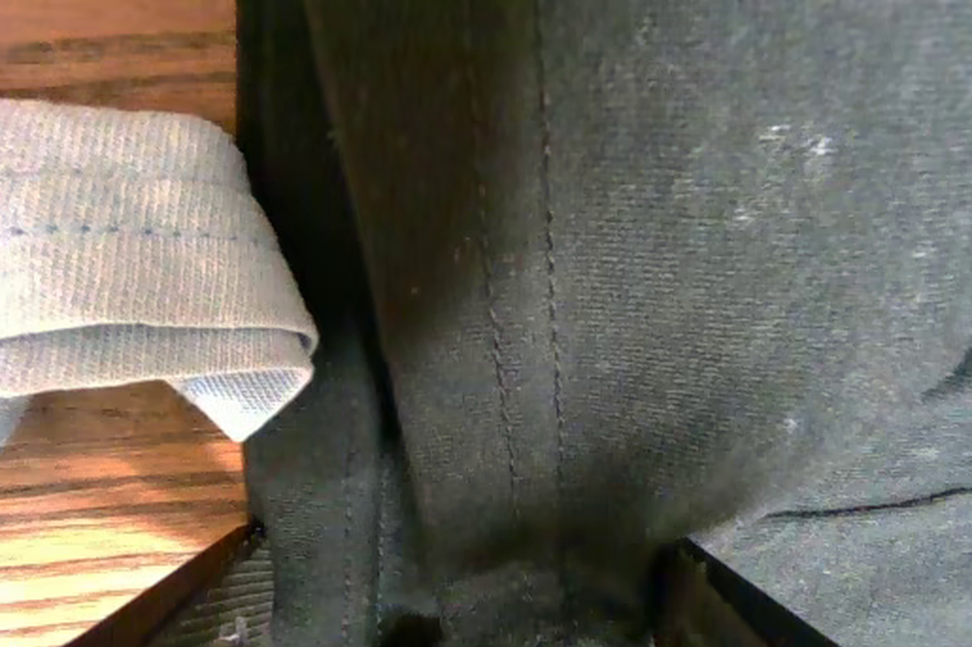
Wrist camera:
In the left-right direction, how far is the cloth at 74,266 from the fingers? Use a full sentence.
The left/right gap between the gripper fingers and the cloth at 74,266 measures 37 millimeters left.

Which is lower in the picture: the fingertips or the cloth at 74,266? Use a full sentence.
In the picture, the fingertips appear lower than the cloth at 74,266.

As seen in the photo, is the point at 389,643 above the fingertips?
No.

